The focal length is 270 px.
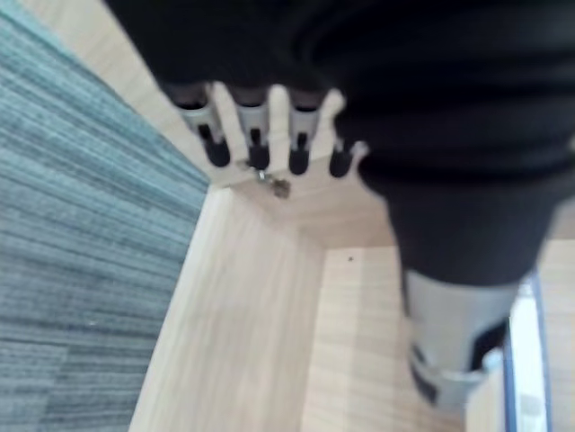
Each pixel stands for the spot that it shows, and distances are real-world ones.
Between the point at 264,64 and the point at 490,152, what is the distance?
0.167 ft

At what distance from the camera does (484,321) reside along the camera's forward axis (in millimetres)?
88

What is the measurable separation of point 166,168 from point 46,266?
0.224m

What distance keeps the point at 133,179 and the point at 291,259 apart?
344mm

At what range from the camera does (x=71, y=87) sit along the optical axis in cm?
38.7

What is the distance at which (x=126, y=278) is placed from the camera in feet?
1.388

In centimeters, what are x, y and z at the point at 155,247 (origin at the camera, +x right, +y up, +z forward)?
(-23.4, -4.1, 46.1)

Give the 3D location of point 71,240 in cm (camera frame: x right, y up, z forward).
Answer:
(-30.6, -2.5, 37.5)

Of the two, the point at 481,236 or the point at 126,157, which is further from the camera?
the point at 126,157

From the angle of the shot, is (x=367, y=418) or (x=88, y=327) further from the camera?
(x=367, y=418)

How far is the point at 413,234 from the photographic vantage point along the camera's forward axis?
0.075 meters

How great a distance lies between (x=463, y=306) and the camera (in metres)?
0.085

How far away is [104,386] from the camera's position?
0.391m

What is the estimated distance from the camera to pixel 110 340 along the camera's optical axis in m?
0.401

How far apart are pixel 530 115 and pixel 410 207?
31mm

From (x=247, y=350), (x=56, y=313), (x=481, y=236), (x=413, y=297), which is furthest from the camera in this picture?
(x=247, y=350)

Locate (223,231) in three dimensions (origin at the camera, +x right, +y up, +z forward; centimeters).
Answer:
(-12.7, -1.6, 48.7)

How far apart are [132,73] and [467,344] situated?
422mm

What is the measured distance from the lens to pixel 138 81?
344 mm

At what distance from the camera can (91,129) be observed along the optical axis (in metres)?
0.403

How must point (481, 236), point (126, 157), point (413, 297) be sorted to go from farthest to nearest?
1. point (126, 157)
2. point (413, 297)
3. point (481, 236)

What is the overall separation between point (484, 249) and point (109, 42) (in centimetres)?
41.0

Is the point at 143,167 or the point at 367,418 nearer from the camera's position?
the point at 143,167
